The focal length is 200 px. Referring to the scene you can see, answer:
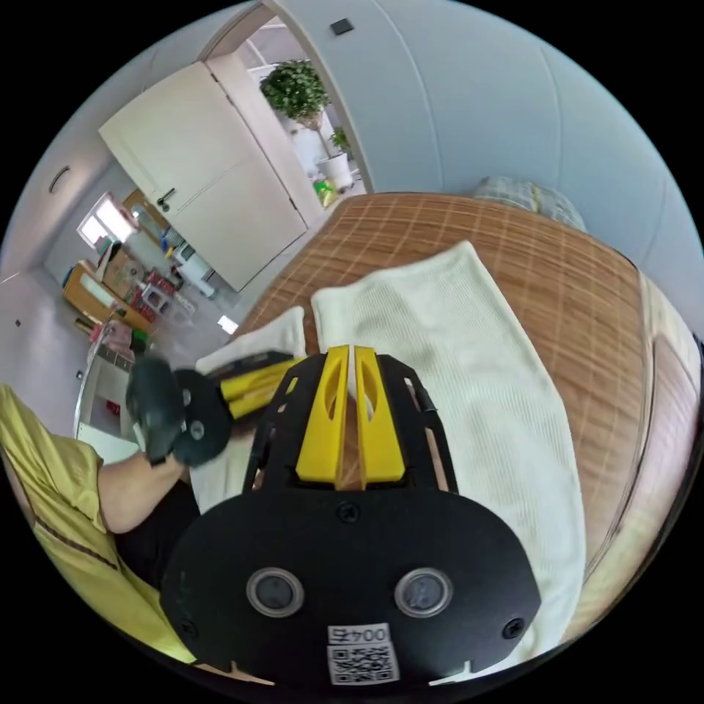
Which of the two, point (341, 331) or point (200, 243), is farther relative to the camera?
point (200, 243)

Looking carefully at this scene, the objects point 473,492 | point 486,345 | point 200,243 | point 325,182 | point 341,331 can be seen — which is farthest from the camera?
point 325,182

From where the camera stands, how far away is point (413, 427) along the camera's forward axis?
0.239 feet

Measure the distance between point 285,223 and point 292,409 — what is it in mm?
1630

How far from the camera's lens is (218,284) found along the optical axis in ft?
4.811

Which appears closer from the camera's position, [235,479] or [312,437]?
[312,437]

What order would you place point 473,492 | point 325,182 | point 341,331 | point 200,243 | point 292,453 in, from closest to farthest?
point 292,453 < point 473,492 < point 341,331 < point 200,243 < point 325,182

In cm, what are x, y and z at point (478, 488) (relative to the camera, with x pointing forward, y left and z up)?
(13.6, -10.8, -11.2)

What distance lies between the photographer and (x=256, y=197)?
1.022 metres

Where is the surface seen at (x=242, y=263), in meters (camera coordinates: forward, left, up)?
(1.233, 0.784, 0.659)

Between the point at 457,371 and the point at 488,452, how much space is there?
8.3cm

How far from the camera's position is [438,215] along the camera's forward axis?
0.917ft

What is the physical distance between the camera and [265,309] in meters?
0.339

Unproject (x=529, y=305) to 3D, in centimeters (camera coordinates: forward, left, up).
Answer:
(18.6, -21.0, 6.2)

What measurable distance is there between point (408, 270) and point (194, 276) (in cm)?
180.7

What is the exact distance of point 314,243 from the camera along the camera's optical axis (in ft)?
1.241

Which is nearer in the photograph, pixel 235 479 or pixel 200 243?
pixel 235 479

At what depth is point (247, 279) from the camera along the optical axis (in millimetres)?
1325

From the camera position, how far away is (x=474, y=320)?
7.92 inches

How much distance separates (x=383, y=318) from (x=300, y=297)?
155 millimetres

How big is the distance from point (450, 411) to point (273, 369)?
16.4cm

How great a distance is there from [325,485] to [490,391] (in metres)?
0.176

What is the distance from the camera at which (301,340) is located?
0.857 feet
